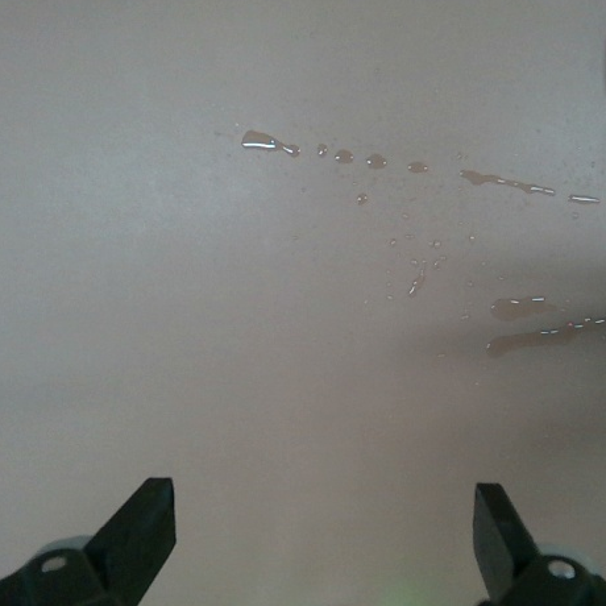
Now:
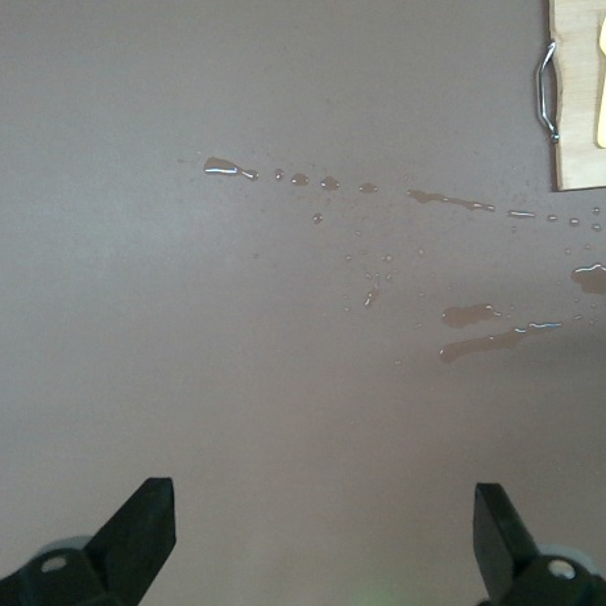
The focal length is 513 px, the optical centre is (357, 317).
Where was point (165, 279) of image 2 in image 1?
[198, 261]
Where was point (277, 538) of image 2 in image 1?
[308, 530]
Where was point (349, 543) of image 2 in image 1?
[382, 539]
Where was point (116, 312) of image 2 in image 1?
[147, 294]
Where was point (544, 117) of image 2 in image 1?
out of view
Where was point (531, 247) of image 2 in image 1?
[593, 235]
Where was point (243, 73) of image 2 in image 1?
[286, 37]
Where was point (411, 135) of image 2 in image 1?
[467, 109]
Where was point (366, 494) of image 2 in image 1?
[402, 490]
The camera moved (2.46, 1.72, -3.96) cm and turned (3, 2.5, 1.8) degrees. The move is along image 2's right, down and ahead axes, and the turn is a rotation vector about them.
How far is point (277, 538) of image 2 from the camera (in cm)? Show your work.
Match in image 1: (308, 530)
Lens distortion: small
Corrected for the turn = (308, 530) rotated by (-3, -2.5, -1.8) degrees = (291, 565)
Disparity in y = 565 - 538 = 27 px
Pixels from centre = 565 - 317 = 248 px
Depth = (focal length × move down - pixels from centre × move ahead) / disparity = (513 × 1.72 - 248 × (-3.96)) / 27 = (882.36 - (-982.08)) / 27 = 1864.44 / 27 = 69.1 cm
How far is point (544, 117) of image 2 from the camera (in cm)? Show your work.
Match in image 1: out of view, so can't triangulate
Depth by eye ≈ 62.1 cm
